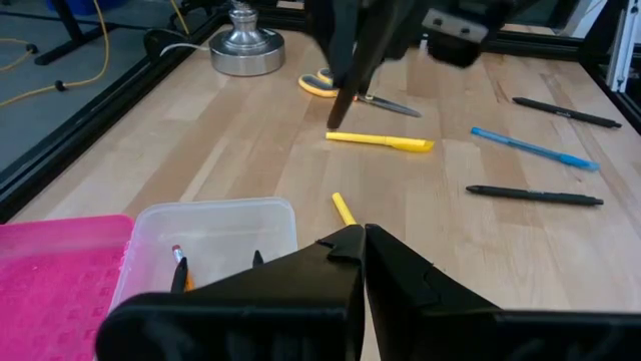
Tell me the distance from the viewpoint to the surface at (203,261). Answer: Around 0.288 m
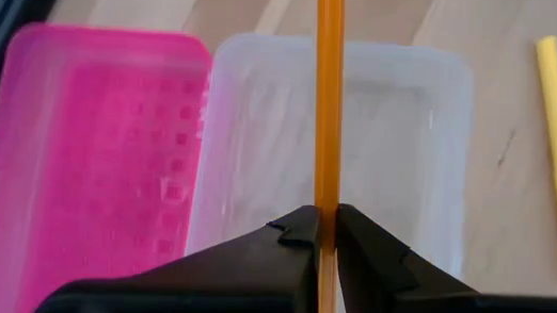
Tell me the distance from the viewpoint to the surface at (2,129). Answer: Around 0.214 m
